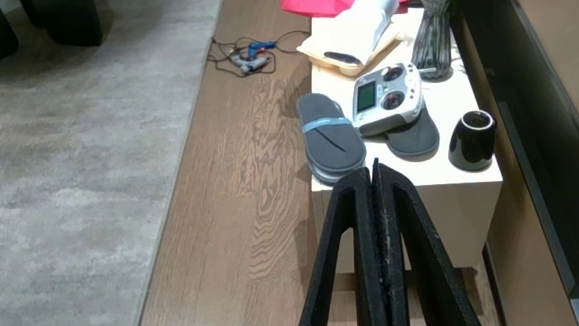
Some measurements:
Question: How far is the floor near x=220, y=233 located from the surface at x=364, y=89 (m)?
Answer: Going straight from the floor near x=220, y=233 to the surface at x=364, y=89 covers 0.61 m.

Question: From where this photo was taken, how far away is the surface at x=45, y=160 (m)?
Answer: From the lens, the surface at x=45, y=160 is about 1.75 m away.

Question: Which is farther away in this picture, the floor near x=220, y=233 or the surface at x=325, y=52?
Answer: Seen from the camera, of the floor near x=220, y=233 and the surface at x=325, y=52 the further one is the floor near x=220, y=233.

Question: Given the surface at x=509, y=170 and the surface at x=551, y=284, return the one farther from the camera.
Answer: Comparing how far the surface at x=509, y=170 and the surface at x=551, y=284 are from the camera, the farther is the surface at x=509, y=170.

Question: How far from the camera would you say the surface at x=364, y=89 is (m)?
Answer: The camera is separated from the surface at x=364, y=89 by 1.13 m.

